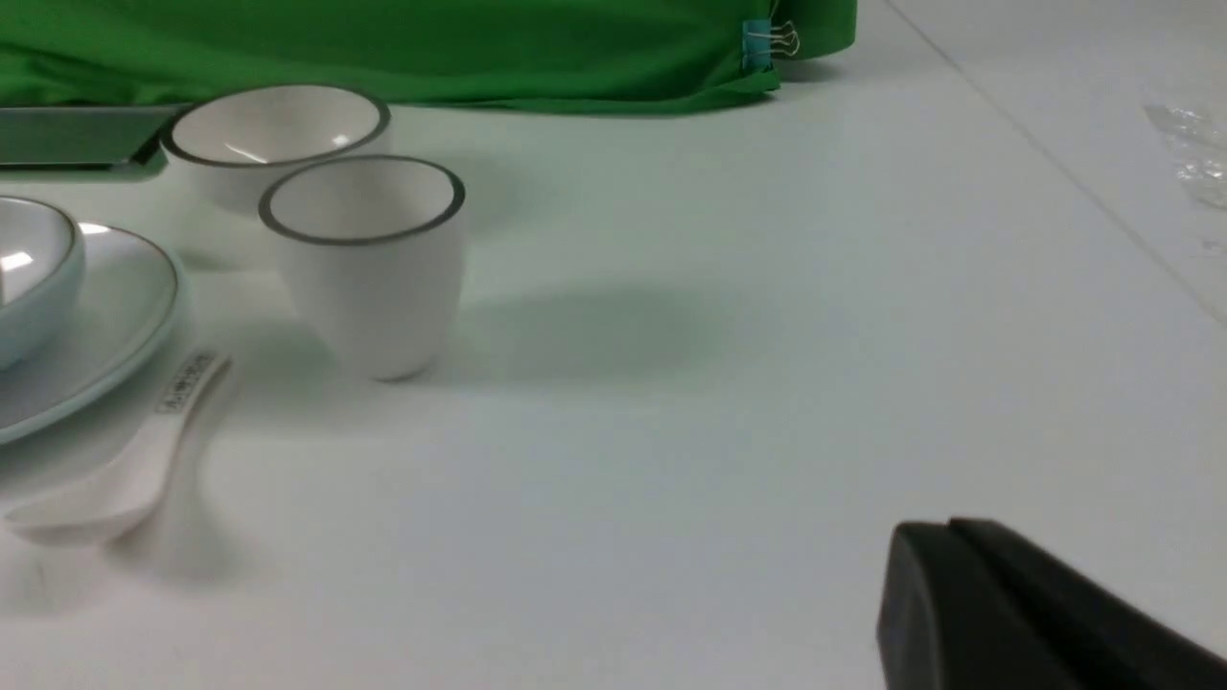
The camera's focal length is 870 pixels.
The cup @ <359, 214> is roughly 0.069 m across.
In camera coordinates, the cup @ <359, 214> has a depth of 0.376 m.
